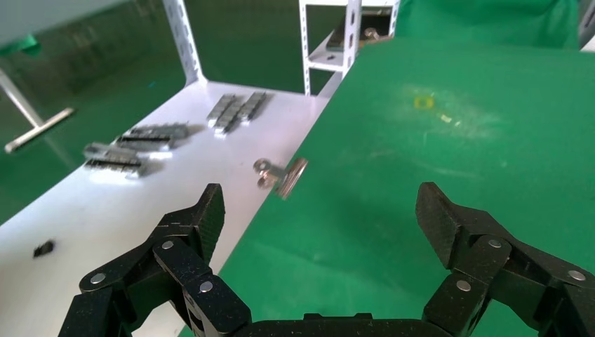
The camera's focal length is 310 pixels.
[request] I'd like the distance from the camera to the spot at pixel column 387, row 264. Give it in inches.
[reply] About 12.7in from the camera.
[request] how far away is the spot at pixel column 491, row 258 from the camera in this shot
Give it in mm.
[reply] Approximately 97mm.
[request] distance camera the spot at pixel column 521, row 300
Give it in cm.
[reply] About 10.0cm.
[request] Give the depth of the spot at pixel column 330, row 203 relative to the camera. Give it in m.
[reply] Maybe 0.387m.
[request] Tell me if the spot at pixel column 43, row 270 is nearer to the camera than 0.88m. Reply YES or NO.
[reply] YES
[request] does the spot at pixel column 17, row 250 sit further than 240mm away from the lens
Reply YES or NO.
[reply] YES
